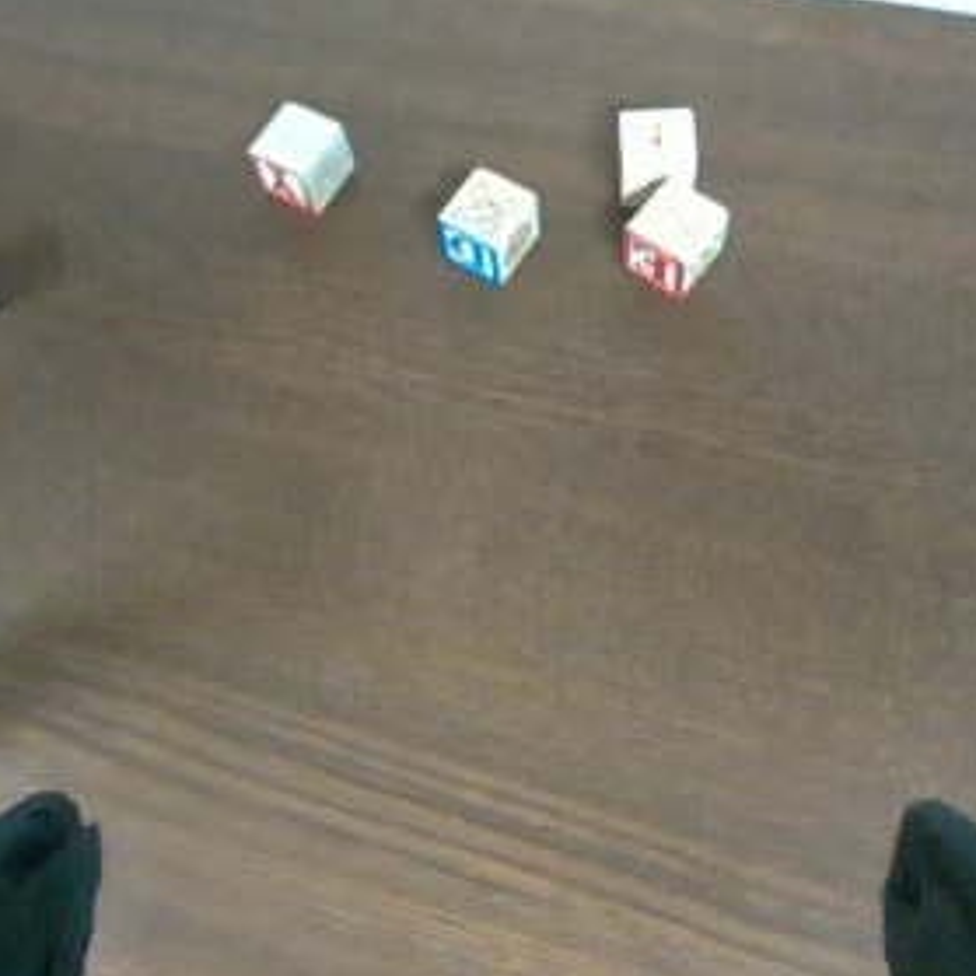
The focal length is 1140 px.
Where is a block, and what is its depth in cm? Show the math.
Pixel: (302, 152)
Edge pixels: (272, 198), (329, 119)
Apparent size = √((329 − 272)² + (198 − 119)²) = 97 px
Real size ≈ 4.3 cm
Depth = focal length × real size ÷ apparent size = 1140 × 4.3 ÷ 97 = 50.5 cm
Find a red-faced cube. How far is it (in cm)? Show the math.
Pixel: (676, 232)
Edge pixels: (641, 279), (704, 200)
Apparent size = √((704 − 641)² + (279 − 200)²) = 101 px
Real size ≈ 4.1 cm
Depth = focal length × real size ÷ apparent size = 1140 × 4.1 ÷ 101 = 46.3 cm
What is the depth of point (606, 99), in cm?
52.6
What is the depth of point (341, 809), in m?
0.404
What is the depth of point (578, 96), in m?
0.528
